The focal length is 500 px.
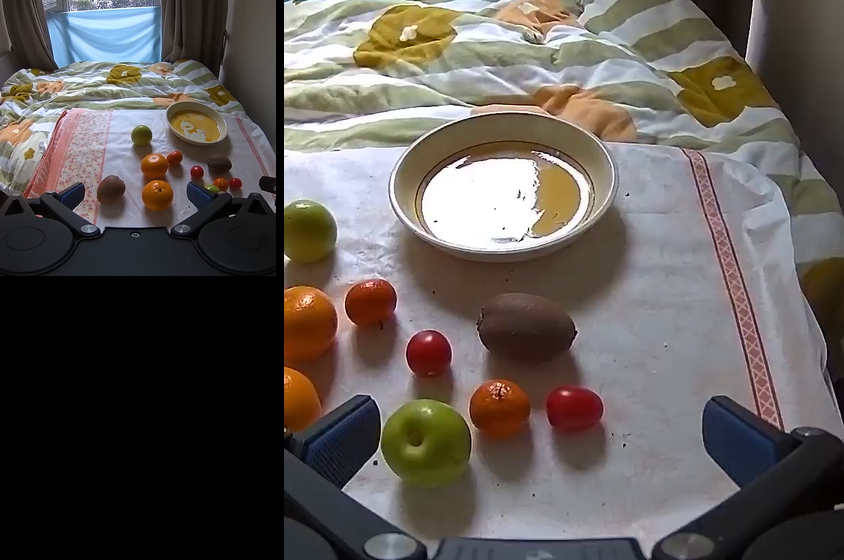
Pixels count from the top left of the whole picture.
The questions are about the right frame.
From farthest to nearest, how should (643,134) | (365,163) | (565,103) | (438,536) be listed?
(565,103) > (643,134) > (365,163) > (438,536)

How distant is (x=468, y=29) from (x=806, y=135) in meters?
0.84

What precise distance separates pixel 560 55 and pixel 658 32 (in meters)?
0.28

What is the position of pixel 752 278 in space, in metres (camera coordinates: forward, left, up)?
(0.404, -0.159, 0.002)

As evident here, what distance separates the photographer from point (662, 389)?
339 mm

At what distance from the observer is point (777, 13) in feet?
3.82

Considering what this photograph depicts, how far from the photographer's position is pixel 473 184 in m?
0.46

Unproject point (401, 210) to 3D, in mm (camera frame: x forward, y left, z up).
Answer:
(392, 131, 56)

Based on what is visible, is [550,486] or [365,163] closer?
[550,486]

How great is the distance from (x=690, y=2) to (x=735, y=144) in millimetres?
520

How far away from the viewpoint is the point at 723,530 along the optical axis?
0.198 ft

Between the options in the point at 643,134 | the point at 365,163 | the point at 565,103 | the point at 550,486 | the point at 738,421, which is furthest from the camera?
the point at 565,103

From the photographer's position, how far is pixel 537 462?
0.30m

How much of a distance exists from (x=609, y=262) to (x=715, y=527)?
0.35 meters

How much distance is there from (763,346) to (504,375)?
194 millimetres

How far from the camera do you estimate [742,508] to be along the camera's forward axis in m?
0.07

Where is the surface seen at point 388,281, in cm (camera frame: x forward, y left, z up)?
(35.6, 12.9, -0.1)

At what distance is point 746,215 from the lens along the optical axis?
0.45 metres

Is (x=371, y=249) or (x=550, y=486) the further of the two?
(x=371, y=249)

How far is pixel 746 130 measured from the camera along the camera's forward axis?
2.616ft

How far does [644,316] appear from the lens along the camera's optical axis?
378mm

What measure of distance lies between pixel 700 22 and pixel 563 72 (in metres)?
0.39

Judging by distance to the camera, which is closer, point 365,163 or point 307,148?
point 365,163
